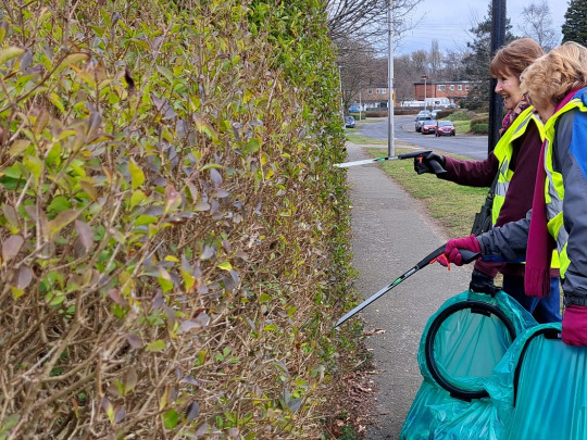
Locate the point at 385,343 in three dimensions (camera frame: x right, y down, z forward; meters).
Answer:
(0.66, 0.89, 5.29)

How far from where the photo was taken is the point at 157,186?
4.46ft

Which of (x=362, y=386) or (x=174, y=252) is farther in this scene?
(x=362, y=386)

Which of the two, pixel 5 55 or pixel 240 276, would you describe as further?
pixel 240 276

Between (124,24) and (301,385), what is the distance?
112cm

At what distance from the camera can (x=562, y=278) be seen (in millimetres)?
2541

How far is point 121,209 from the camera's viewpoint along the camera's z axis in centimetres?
121

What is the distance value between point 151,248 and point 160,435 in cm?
33

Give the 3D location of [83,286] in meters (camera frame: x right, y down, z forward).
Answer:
(-0.29, 0.09, 1.06)

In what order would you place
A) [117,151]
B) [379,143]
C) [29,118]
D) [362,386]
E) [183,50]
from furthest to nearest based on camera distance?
[379,143], [362,386], [183,50], [117,151], [29,118]

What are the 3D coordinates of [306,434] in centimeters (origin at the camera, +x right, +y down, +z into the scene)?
(4, 68, 236)

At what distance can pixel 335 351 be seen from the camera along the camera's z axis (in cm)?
378

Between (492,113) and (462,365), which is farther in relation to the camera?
(492,113)

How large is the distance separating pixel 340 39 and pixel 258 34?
1130cm

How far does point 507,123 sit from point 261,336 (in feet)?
8.43

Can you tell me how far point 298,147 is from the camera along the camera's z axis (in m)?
2.92

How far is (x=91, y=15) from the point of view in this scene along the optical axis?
2.52m

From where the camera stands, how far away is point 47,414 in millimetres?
1137

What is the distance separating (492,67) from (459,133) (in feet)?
153

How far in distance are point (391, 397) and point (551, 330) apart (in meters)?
1.97

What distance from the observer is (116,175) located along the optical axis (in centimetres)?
116

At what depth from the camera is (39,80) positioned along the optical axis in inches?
52.5

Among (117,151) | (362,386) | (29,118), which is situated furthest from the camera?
(362,386)
